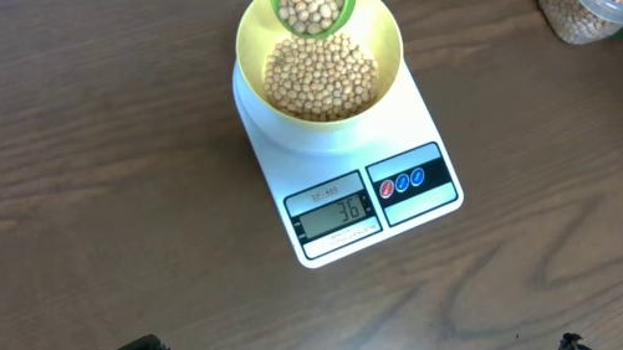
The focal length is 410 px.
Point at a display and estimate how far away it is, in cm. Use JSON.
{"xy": [345, 211], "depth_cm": 33.3}
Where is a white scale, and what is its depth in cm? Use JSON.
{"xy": [361, 179], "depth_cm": 33.6}
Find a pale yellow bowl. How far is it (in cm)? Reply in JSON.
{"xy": [372, 29], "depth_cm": 31.5}
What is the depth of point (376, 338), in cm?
33.4
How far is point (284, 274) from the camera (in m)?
0.335
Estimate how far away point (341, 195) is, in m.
0.331
